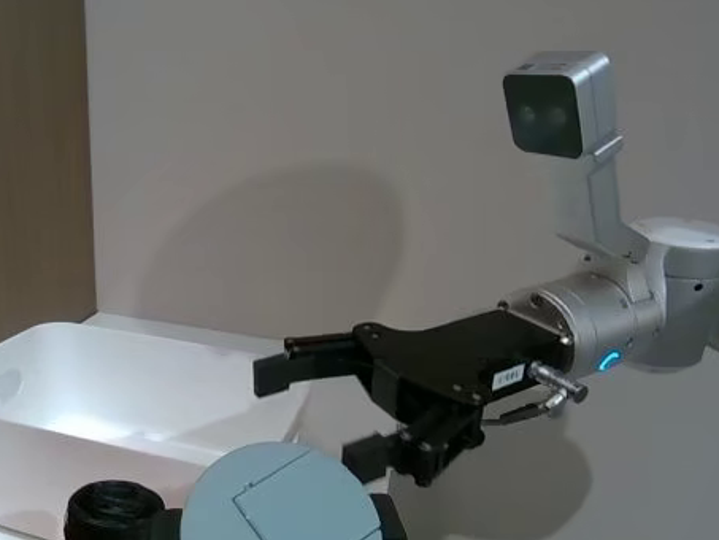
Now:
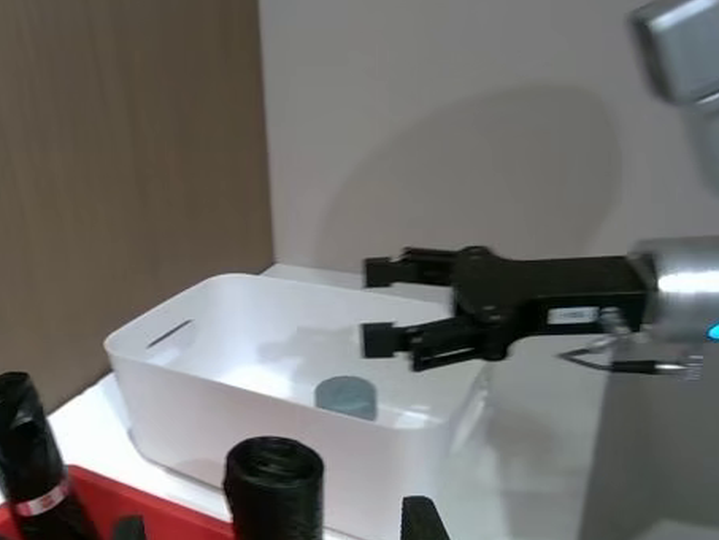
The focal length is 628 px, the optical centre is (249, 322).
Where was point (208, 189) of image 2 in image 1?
[32, 235]
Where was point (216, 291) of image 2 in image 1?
[42, 339]
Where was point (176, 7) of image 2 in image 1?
[6, 53]
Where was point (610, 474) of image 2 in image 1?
[401, 504]
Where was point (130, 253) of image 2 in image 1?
out of view
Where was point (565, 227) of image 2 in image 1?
[362, 286]
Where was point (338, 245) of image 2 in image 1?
[161, 295]
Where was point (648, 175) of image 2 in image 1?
[425, 245]
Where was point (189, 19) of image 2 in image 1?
[19, 67]
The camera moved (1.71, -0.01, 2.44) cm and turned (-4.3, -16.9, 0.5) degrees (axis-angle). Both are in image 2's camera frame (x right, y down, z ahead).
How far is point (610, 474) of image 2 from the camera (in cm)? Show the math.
In image 1: (401, 504)
Lens distortion: small
With the camera's turn undone = (401, 504) rotated by (4.3, 16.9, -0.5) degrees = (615, 471)
Parallax in x = 615 - 610 = 5 px, too small to triangulate
Estimated depth ~ 86.4 cm
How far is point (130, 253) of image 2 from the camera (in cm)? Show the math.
In image 1: out of view, so can't triangulate
Estimated depth ~ 71.5 cm
